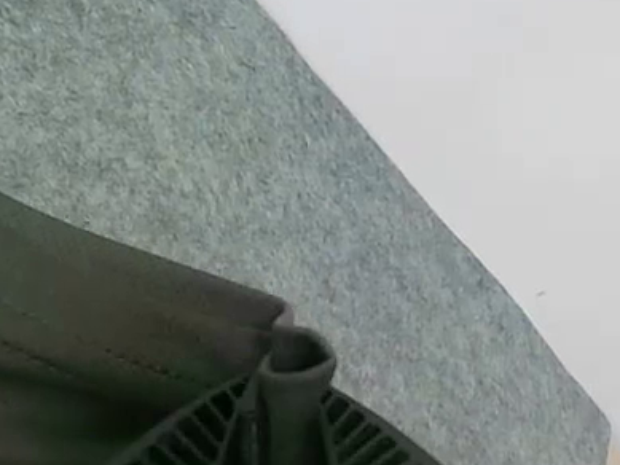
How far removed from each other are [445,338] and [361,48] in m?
0.170

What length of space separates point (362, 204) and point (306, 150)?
4.6 cm

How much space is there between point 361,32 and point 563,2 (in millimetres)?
99

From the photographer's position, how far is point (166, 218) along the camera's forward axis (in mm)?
305

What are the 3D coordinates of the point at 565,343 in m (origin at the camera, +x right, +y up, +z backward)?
(0.172, -0.075, -0.487)

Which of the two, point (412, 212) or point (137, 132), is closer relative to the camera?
point (137, 132)

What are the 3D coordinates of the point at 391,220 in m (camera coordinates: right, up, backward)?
(0.046, 0.007, -0.413)

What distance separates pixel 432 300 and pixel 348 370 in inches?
3.56

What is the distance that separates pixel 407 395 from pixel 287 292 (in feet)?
0.312

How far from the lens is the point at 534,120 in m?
0.374

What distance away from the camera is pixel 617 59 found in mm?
336

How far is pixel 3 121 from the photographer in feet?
0.875

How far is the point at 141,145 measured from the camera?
12.08 inches

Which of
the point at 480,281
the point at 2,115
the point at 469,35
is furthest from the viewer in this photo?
the point at 480,281

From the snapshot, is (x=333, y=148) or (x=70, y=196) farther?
(x=333, y=148)

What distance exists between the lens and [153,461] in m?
0.106

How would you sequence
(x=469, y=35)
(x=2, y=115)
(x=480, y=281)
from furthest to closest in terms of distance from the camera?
1. (x=480, y=281)
2. (x=469, y=35)
3. (x=2, y=115)

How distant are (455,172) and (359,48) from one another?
0.304 ft

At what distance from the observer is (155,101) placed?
1.048ft

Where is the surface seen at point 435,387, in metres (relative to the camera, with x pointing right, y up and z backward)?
(0.070, -0.086, -0.399)

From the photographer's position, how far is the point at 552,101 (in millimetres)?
363

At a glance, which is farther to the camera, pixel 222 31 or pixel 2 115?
pixel 222 31

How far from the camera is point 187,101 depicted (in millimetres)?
332
